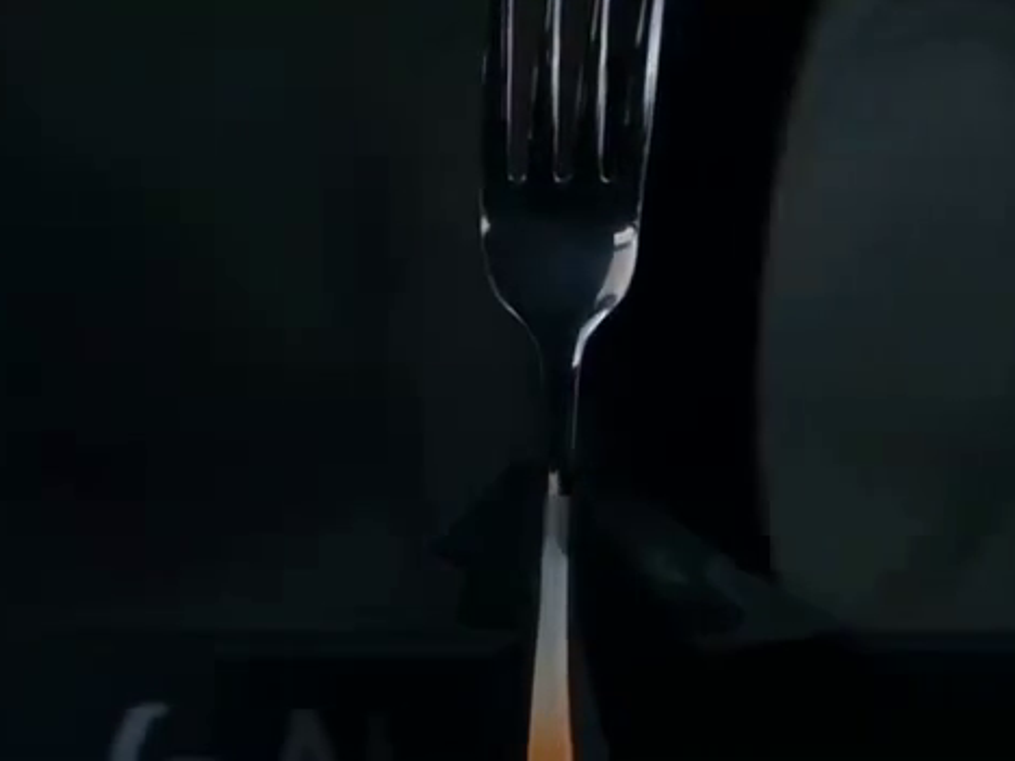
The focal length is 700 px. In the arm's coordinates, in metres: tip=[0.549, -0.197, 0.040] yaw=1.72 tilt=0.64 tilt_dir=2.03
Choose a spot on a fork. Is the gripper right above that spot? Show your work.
Fork: pixel (562, 239)
Spot straight below the gripper: (441, 448)
Gap right in the image ≈ 0.006 m
Gap up in the image ≈ 0.040 m
Image right, in the arm's axes = (cos(yaw), sin(yaw)) = (cos(1.72), sin(1.72)) = (-0.149, 0.989)
Image up, in the arm's axes = (-sin(yaw), cos(yaw)) = (-0.989, -0.149)
Move = gap right × image right + gap up × image up = 0.006 × (-0.149, 0.989) + 0.040 × (-0.989, -0.149) = (-0.040, 0.000) m
New position = tip + move = (0.549, -0.197) + (-0.040, 0.000) = (0.509, -0.197) m
Distance to move = √((-0.040)² + 0.000²) = 0.040 m
Lined up (within 0.02 m)? 0.040 ≥ 0.02, so no
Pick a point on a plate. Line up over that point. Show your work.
Plate: pixel (972, 306)
Spot straight below the gripper: (441, 448)
Gap right in the image ≈ 0.200 m
Gap up in the image ≈ 0.020 m
Image right, in the arm's axes = (cos(yaw), sin(yaw)) = (cos(1.72), sin(1.72)) = (-0.149, 0.989)
Image up, in the arm's axes = (-sin(yaw), cos(yaw)) = (-0.989, -0.149)
Move = gap right × image right + gap up × image up = 0.200 × (-0.149, 0.989) + 0.020 × (-0.989, -0.149) = (-0.050, 0.195) m
New position = tip + move = (0.549, -0.197) + (-0.050, 0.195) = (0.499, -0.002) m
Distance to move = √((-0.050)² + 0.195²) = 0.201 m
Lined up before moving (within 0.02 m)? 0.201 ≥ 0.02, so no
